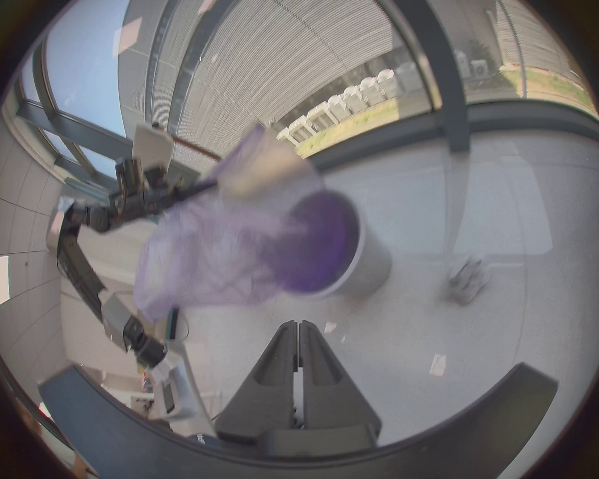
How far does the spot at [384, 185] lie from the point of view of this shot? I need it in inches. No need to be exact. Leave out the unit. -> 18
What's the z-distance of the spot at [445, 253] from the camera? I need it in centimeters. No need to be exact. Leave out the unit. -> 29
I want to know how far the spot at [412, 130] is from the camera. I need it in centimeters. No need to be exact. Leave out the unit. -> 37
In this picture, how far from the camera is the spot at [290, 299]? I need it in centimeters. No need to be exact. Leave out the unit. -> 60
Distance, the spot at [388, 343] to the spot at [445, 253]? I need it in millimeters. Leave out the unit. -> 255
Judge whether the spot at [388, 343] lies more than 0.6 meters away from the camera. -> nope
